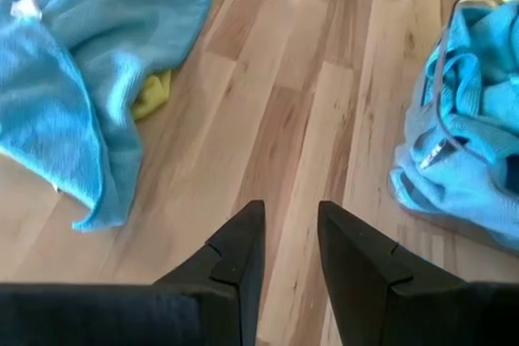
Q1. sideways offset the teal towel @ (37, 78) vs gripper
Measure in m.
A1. 0.20 metres to the left

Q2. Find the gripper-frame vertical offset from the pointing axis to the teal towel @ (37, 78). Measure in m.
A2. 0.02 metres up

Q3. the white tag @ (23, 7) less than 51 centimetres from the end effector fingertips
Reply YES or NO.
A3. YES

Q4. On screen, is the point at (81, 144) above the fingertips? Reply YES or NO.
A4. YES

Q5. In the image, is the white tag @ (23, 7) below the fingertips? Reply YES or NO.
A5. NO

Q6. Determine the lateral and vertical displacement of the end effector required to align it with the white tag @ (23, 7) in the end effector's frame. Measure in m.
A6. 0.22 metres to the left and 0.08 metres up

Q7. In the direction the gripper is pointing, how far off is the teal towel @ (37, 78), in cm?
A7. 19 centimetres

